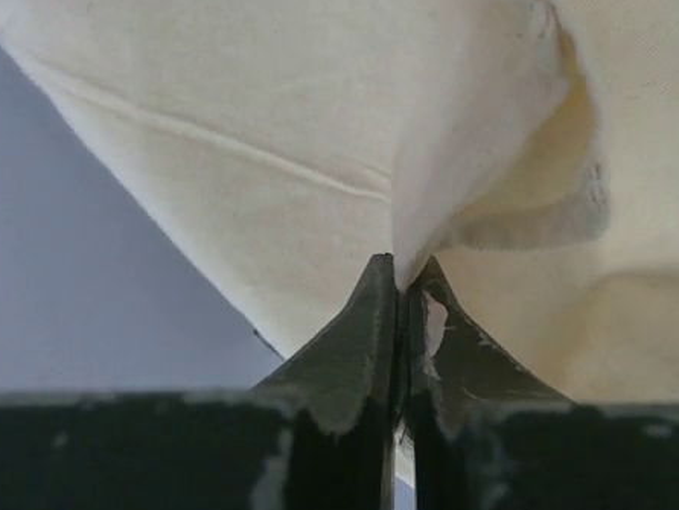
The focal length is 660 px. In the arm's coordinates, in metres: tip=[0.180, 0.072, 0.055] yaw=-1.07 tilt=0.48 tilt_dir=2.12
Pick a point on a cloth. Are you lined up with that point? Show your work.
Cloth: pixel (620, 57)
Spot straight below the gripper: (446, 195)
Offset right in the picture ~ 0.028 m
Offset up in the picture ~ 0.038 m
Picture right, in the arm's axes = (cos(yaw), sin(yaw)) = (cos(-1.07), sin(-1.07)) = (0.480, -0.877)
Picture up, in the arm's axes = (-sin(yaw), cos(yaw)) = (0.877, 0.480)
Move = offset right * picture right + offset up * picture up = 0.028 * (0.480, -0.877) + 0.038 * (0.877, 0.480) = (0.047, -0.006) m
Target = tip + move = (0.180, 0.072) + (0.047, -0.006) = (0.227, 0.066) m
Length of the move = sqrt(0.047**2 + (-0.006)**2) = 0.047 m
Lined up (within 0.02 m)? 0.047 >= 0.02, so no
